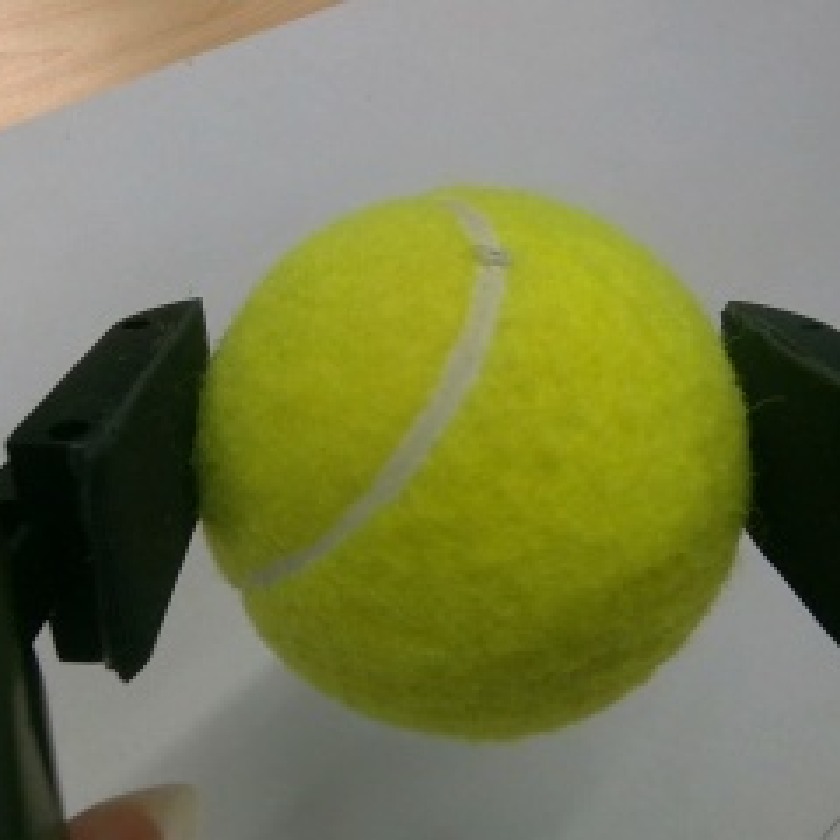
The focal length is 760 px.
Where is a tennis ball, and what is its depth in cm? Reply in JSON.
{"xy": [470, 439], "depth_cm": 6.2}
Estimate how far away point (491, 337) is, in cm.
6.2
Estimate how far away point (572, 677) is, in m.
0.071
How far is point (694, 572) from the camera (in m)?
0.073
